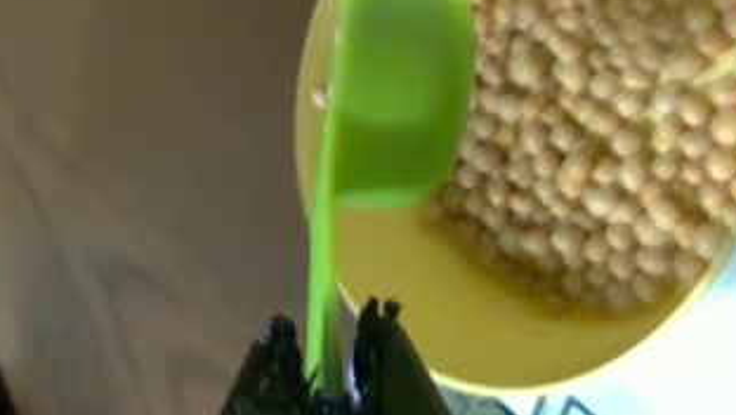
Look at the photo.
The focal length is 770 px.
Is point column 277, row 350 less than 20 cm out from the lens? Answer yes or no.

Yes

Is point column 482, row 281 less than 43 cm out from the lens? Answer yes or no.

Yes

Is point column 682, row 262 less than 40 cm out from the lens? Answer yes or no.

Yes

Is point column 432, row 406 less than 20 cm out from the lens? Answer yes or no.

Yes

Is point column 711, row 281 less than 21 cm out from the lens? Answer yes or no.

Yes

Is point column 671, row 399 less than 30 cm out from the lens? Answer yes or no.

Yes

